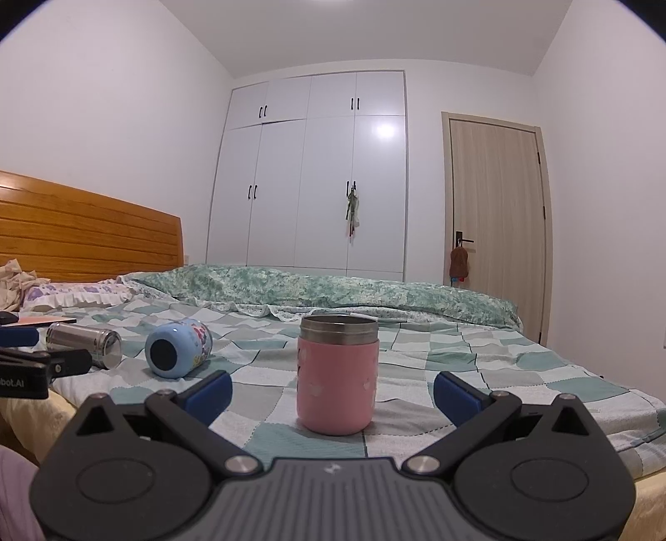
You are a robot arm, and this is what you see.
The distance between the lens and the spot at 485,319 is 106 centimeters.
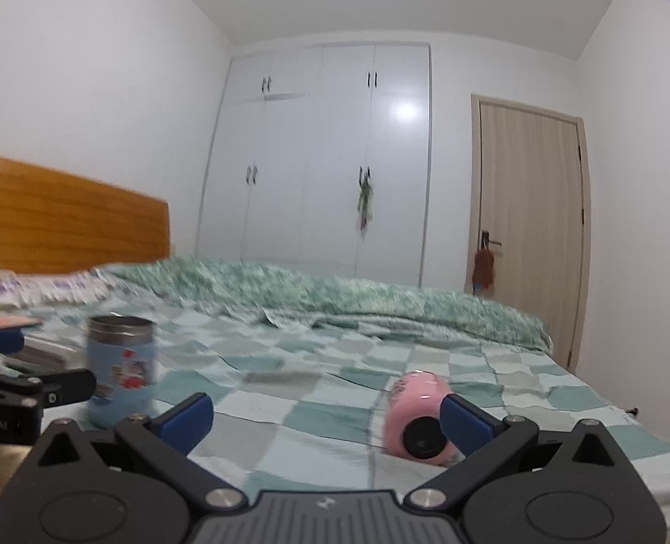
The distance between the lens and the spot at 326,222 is 245 centimeters.
